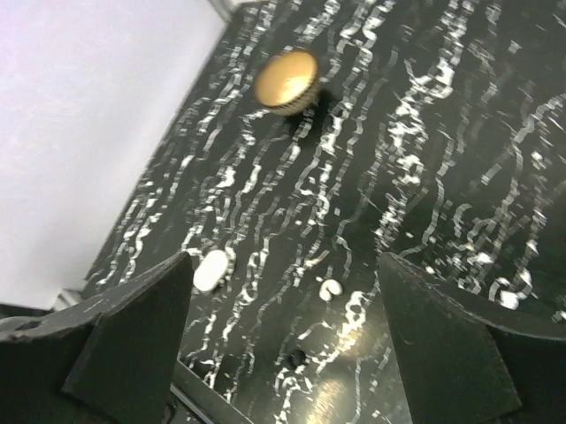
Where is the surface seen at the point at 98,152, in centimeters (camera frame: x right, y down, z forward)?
(-37.8, -12.8, 69.2)

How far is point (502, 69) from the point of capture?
1.436 feet

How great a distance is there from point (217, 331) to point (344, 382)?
0.646ft

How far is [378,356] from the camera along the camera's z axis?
1.262ft

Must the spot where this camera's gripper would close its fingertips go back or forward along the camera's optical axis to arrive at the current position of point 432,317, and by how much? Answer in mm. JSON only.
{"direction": "back", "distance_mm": 55}

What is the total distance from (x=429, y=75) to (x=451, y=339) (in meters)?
0.490

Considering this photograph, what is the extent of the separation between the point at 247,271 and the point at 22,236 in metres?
0.447

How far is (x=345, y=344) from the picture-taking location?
40.6 cm

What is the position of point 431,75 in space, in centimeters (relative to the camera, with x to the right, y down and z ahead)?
(20.4, -19.8, 48.5)

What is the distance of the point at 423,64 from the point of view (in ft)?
1.633

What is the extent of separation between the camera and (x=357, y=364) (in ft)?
1.285

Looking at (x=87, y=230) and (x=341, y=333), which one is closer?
(x=341, y=333)

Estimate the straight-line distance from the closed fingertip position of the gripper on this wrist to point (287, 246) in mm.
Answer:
345

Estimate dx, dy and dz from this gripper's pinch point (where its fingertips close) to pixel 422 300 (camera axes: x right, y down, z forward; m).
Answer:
(0.042, 0.006, -0.048)

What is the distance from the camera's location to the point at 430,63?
493 millimetres

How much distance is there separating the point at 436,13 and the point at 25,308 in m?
0.898

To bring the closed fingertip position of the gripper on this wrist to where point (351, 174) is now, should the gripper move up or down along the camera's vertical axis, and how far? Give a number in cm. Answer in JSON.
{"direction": "up", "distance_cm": 7.7}

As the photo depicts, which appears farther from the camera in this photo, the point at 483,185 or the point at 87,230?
the point at 87,230

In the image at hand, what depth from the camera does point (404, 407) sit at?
1.162ft

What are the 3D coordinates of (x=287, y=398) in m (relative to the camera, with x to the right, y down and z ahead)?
(0.002, 0.221, 0.415)

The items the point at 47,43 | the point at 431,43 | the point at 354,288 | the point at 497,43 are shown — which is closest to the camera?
the point at 354,288

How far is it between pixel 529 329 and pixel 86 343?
9.1cm

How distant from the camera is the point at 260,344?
1.505ft

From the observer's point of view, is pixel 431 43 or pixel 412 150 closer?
pixel 412 150

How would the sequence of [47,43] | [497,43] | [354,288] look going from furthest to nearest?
[47,43] > [497,43] > [354,288]

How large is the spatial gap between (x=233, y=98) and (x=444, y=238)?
0.474 m

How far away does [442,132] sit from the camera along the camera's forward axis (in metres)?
0.445
